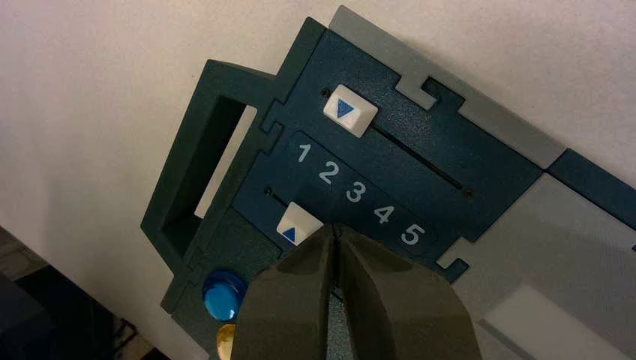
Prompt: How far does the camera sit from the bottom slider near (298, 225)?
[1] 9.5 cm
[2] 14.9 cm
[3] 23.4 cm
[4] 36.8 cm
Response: [2] 14.9 cm

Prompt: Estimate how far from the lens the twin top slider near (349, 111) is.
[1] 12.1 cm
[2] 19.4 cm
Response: [1] 12.1 cm

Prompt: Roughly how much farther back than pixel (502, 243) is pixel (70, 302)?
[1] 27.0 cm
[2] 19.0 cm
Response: [1] 27.0 cm

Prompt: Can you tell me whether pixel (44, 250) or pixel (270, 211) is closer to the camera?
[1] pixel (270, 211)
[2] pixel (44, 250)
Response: [1] pixel (270, 211)

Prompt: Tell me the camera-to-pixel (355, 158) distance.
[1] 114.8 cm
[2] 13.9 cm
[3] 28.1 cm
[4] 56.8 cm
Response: [2] 13.9 cm

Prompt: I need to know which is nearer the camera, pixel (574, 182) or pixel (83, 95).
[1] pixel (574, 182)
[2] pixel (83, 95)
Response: [1] pixel (574, 182)

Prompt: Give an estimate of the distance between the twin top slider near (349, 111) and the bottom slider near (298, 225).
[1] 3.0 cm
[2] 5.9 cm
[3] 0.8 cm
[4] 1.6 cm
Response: [2] 5.9 cm

